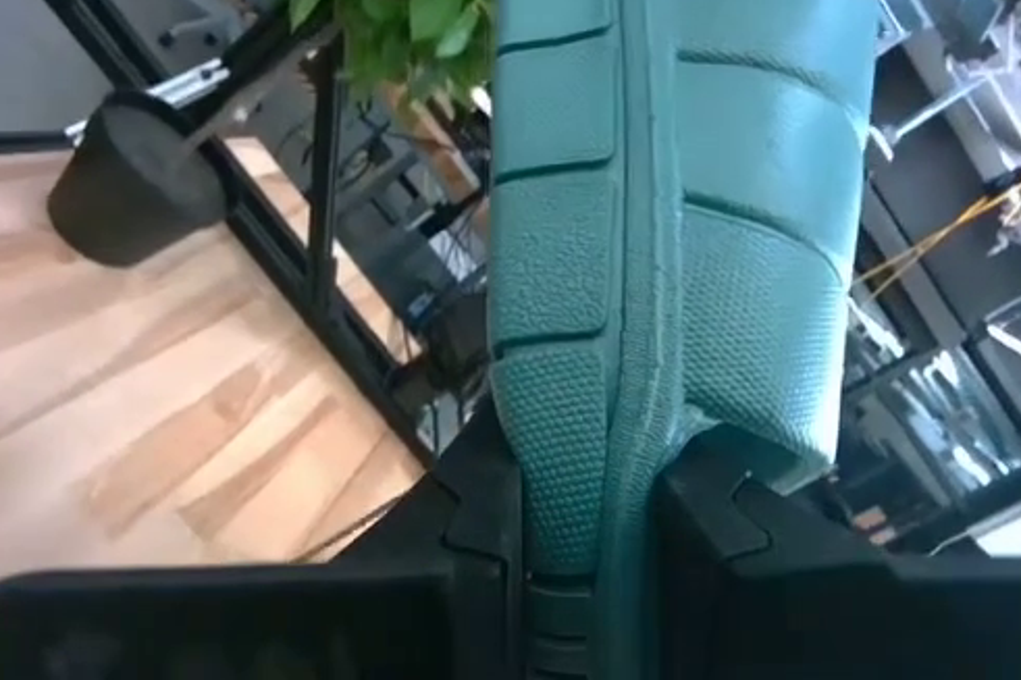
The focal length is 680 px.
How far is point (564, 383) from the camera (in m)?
0.09
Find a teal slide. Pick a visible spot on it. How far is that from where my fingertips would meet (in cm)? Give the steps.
Where the fingertips would meet: pixel (581, 416), depth ≈ 10.9 cm
Teal slide: pixel (689, 42), depth ≈ 10.0 cm
Ahead = object depth − fingertip depth = 10.0 − 10.9 = -0.9 cm
Right of the fingertips ≈ 1.5 cm
Down from the fingertips ≈ -5.7 cm
Distance = √(ahead² + right² + down²) = √((-0.9)² + 1.5² + (-5.7)²) = 6.0 cm
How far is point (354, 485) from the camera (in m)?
0.63
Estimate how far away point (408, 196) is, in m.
3.10
